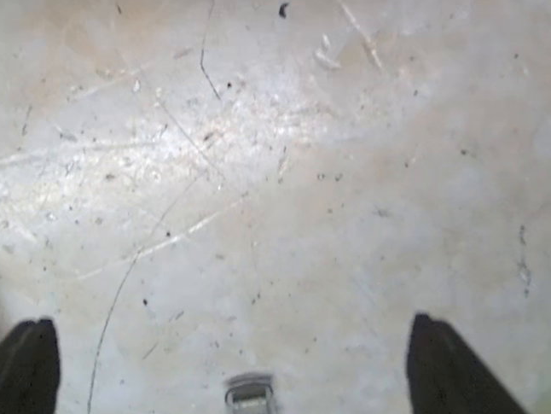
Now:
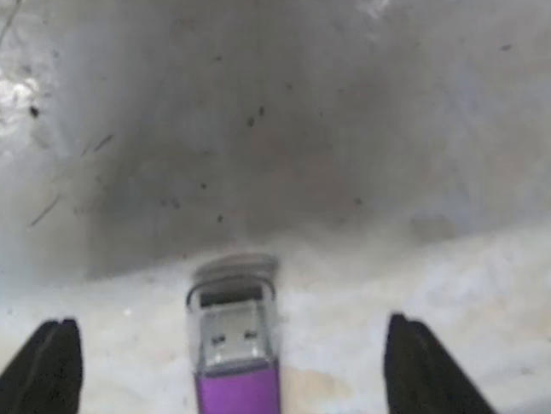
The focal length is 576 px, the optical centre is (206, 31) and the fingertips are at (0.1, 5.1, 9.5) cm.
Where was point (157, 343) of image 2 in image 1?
out of view
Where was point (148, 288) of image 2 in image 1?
[204, 391]
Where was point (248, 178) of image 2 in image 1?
[254, 330]
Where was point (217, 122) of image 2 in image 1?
[236, 302]
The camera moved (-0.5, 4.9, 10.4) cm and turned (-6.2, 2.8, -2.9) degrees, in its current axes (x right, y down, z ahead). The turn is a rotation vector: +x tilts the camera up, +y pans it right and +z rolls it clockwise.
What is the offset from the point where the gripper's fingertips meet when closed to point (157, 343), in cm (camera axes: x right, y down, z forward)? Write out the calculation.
Match in image 1: out of view, so can't triangulate
Depth by eye ≈ 11.8 cm
Right of the camera ≈ -1.0 cm
Down from the camera ≈ 6.0 cm
Offset = (right, down, depth) - fingertips = (-1.0, 6.0, 11.8) - (0.1, 5.1, 9.5) = (-1.1, 0.9, 2.3) cm
Between the fingers? no
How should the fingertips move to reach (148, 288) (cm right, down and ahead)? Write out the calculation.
Match in image 1: (204, 391)
Lens distortion: small, but non-square pixels can throw off triangulation
Depth by eye ≈ 11.2 cm
Right of the camera ≈ -1.1 cm
Down from the camera ≈ 4.7 cm
Offset = (right, down, depth) - fingertips = (-1.1, 4.7, 11.2) - (0.1, 5.1, 9.5) = (-1.2, -0.4, 1.7) cm
Between the fingers? no
